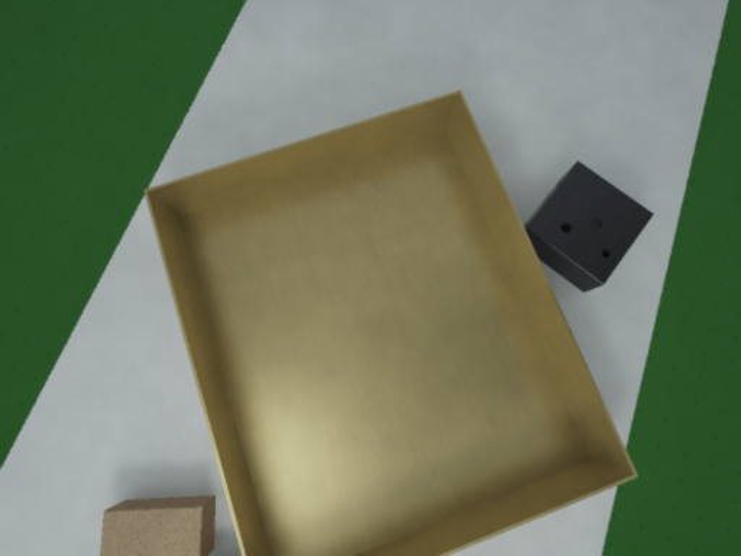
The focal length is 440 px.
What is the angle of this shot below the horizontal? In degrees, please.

about 77 degrees

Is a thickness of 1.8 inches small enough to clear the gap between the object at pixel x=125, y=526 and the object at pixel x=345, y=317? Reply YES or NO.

NO

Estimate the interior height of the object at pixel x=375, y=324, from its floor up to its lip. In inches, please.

about 2.5 inches

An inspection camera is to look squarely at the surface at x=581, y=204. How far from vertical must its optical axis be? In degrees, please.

about 0 degrees

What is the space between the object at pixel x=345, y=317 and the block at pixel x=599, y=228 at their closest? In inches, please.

about 0.6 inches

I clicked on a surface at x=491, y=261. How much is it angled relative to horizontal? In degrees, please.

about 0 degrees

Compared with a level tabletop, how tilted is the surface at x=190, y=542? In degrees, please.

about 0 degrees

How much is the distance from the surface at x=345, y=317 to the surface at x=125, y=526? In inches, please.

about 9.5 inches

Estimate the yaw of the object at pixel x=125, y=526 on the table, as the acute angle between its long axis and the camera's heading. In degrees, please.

about 84 degrees

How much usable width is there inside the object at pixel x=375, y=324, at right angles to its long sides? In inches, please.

about 11.3 inches

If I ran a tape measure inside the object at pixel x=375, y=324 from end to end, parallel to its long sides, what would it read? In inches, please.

about 13.5 inches

